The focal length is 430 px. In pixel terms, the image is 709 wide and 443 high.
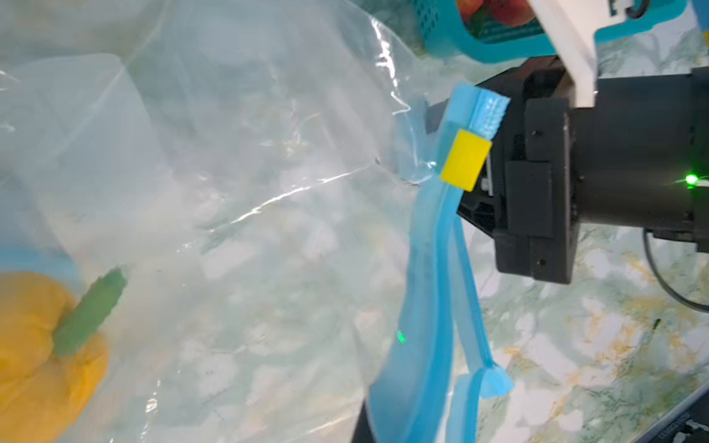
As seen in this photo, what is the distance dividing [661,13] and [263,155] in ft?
1.224

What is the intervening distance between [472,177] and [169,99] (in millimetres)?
305

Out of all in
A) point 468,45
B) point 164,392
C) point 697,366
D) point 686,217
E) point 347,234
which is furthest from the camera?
point 697,366

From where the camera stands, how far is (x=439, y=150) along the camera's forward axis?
9.8cm

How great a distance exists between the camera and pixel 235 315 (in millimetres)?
351

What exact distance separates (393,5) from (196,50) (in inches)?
7.36

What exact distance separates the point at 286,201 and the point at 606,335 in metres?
0.351

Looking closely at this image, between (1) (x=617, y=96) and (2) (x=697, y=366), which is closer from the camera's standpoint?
(1) (x=617, y=96)

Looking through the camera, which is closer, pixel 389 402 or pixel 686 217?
pixel 389 402

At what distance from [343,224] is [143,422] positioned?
0.194m

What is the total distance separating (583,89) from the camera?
0.150 metres

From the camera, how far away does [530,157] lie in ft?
0.460

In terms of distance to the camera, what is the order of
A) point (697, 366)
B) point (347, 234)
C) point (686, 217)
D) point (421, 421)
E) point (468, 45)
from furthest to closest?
point (697, 366), point (347, 234), point (468, 45), point (686, 217), point (421, 421)

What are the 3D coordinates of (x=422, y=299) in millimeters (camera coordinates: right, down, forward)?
(15, 14, 91)

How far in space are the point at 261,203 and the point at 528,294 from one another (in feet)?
0.879

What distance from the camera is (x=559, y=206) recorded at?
0.463ft

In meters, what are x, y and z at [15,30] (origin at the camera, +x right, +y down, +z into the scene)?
(-0.247, -0.132, 0.316)

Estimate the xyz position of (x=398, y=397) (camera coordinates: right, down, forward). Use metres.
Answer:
(0.009, 0.031, 0.088)

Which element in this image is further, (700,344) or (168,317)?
(700,344)

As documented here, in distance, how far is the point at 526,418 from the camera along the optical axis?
0.417 m

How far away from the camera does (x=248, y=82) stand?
0.354 metres

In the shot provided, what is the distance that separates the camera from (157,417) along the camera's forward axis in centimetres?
33.3

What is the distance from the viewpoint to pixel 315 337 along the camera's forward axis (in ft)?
1.205
